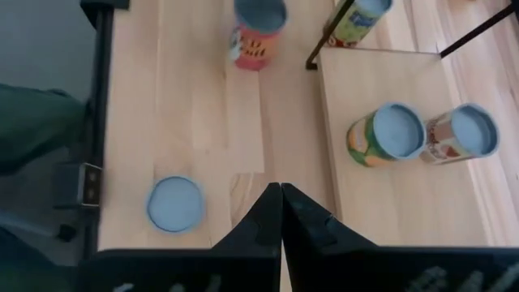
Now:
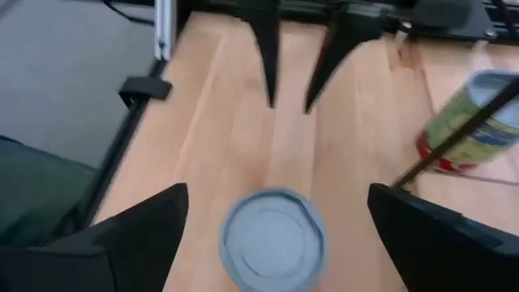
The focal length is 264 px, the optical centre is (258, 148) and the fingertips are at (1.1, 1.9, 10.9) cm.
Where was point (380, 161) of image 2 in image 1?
[300, 45]
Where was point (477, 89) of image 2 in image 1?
out of view
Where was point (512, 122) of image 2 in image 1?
[371, 8]
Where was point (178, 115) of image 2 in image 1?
[145, 21]
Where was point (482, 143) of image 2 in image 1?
[356, 25]
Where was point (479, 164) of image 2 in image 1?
[358, 40]
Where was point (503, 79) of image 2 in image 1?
out of view
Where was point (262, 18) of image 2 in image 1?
out of view
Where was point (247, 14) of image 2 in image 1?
out of view
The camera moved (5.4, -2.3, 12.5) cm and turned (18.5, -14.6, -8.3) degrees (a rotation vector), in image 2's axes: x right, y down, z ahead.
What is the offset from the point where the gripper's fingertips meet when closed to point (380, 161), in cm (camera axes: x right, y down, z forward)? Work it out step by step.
Match in image 1: (300, 45)
Lens distortion: small, but the shift is too small to rely on once the turn is undone
Depth ≈ 27.5 cm
Right of the camera ≈ 12.9 cm
Down from the camera ≈ 1.5 cm
Offset = (right, down, depth) - fingertips = (12.9, 1.5, 27.5) - (1.1, 1.9, 10.9) = (11.8, -0.4, 16.6) cm
If I closed now, would that point be between the fingertips? no
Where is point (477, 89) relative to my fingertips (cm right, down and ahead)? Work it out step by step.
Match in image 1: out of view, so can't triangulate
Depth ≈ 21.8 cm
Right of the camera ≈ 18.4 cm
Down from the camera ≈ -4.9 cm
Offset = (right, down, depth) - fingertips = (18.4, -4.9, 21.8) - (1.1, 1.9, 10.9) = (17.3, -6.8, 10.9) cm
If I closed now, would that point be between the fingertips? no
